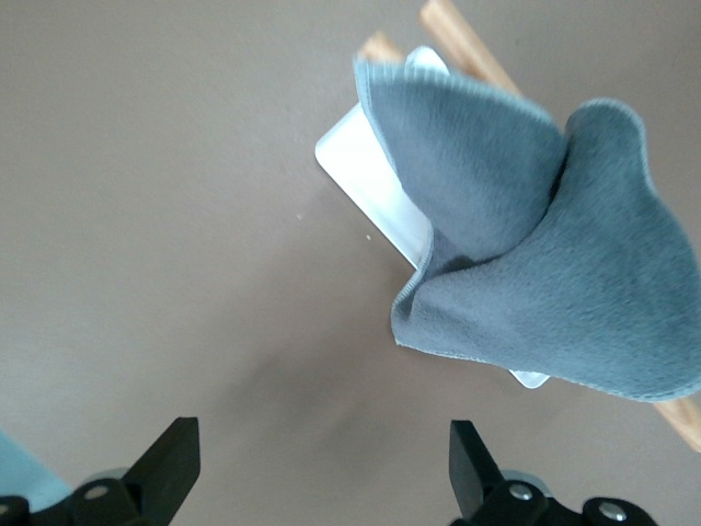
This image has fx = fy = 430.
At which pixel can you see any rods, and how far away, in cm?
(459,38), 18.8 centimetres
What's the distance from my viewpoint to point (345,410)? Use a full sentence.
The camera depth at point (345,410) is 31.4 centimetres.
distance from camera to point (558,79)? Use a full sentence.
From where the picture was taken, point (558,79) is about 29.5 centimetres away.
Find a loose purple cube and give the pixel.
I'd need a view that shows the loose purple cube, and this one doesn't.
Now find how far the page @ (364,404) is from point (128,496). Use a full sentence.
I'd need a view that shows the page, and this one doesn't.
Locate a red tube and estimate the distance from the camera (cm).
I don't see any red tube in this image.
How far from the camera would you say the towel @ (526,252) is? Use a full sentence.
The towel @ (526,252) appears at a camera distance of 16.9 centimetres.
